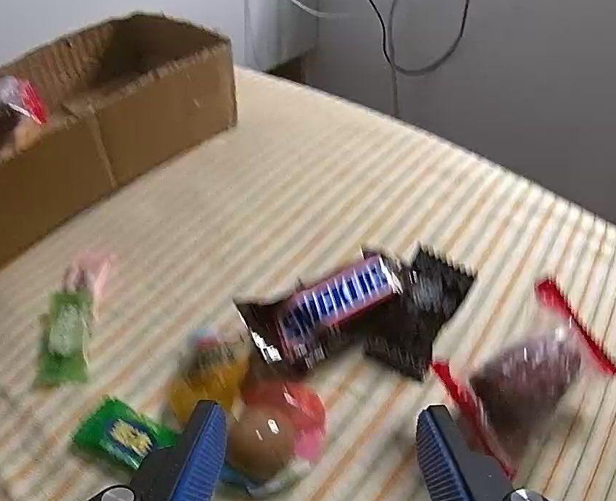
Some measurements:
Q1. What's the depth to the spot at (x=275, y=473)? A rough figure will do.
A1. Around 14 centimetres

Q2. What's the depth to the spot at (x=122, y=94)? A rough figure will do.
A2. Around 22 centimetres

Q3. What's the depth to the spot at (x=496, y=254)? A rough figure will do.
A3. Around 22 centimetres

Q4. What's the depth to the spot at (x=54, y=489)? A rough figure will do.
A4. Around 14 centimetres

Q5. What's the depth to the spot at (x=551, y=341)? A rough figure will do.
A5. Around 15 centimetres

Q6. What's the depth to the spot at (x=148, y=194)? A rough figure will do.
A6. Around 25 centimetres

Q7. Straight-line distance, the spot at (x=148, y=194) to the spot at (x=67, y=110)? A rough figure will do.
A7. Around 16 centimetres

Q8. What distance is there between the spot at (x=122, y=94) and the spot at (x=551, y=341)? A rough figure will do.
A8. Around 24 centimetres

